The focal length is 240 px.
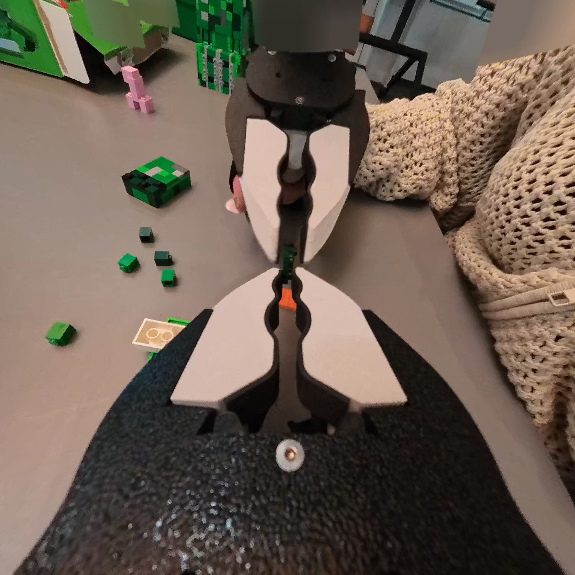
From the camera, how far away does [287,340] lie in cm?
17.2

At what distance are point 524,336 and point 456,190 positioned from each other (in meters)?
0.214

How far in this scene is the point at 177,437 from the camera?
56 millimetres

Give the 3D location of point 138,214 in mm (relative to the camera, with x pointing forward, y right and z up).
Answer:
(209, -129, 63)

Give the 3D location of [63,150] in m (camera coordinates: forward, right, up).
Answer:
(0.234, -0.217, 0.133)

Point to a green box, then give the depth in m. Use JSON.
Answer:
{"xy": [31, 34], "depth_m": 0.272}

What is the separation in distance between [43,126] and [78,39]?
0.392 feet

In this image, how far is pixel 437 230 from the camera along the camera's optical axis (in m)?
0.296

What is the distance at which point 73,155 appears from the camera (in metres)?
0.233

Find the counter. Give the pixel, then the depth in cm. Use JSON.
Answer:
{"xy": [78, 405], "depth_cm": 12.7}

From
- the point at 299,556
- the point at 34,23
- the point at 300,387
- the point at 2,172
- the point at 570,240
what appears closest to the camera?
the point at 299,556

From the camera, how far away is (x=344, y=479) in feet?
0.152

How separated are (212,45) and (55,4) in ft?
0.590

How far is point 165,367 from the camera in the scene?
0.072 m

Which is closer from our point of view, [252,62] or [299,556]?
[299,556]

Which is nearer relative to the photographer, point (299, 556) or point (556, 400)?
point (299, 556)

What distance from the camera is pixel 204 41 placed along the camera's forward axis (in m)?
0.353

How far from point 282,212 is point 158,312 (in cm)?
15.4

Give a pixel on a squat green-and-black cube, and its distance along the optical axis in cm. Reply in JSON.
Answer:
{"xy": [156, 181], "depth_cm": 21.2}

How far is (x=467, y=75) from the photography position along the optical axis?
3039mm
